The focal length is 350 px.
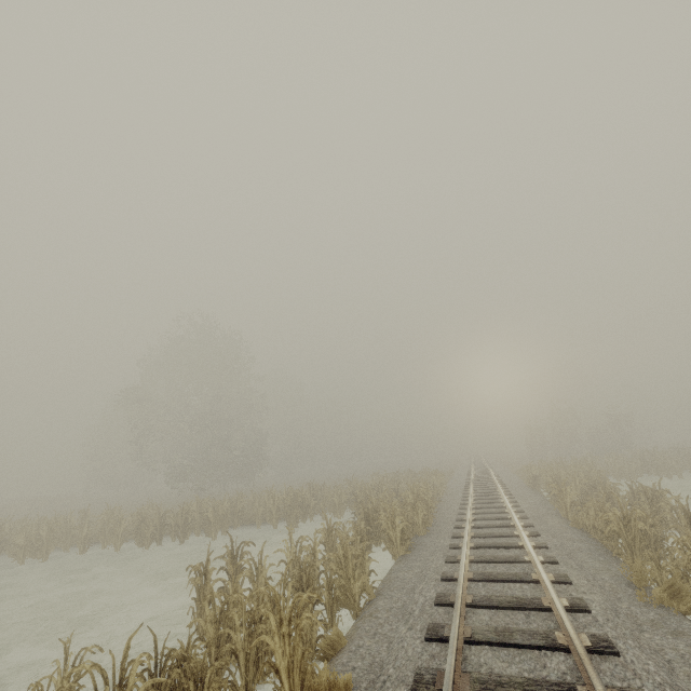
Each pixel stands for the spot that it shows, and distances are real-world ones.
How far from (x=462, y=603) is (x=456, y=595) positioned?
196mm

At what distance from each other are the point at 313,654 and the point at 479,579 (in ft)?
11.8

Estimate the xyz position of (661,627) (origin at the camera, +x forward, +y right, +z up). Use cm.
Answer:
(525, 480, -429)

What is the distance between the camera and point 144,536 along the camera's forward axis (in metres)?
16.6

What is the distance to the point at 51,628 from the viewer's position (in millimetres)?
9164

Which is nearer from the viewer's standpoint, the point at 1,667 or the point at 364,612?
the point at 364,612

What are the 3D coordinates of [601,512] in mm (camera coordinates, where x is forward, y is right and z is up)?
(11164, 8286, -5390)

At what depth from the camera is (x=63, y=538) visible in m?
18.0

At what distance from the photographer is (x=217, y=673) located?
5.42 metres

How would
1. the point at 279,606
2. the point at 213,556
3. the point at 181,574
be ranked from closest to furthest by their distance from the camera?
1. the point at 279,606
2. the point at 181,574
3. the point at 213,556

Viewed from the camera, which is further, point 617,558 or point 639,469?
point 639,469

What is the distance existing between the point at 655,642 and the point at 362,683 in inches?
165

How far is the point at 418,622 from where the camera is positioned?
581cm

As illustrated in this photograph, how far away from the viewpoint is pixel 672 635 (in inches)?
199

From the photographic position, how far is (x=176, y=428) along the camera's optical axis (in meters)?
33.0

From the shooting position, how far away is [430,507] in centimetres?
1415

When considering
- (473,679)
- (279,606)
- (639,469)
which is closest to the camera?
(473,679)

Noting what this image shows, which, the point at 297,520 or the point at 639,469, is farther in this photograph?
the point at 639,469

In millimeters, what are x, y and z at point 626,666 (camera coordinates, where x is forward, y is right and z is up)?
(4242, 3453, -3944)

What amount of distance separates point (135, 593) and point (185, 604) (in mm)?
2518
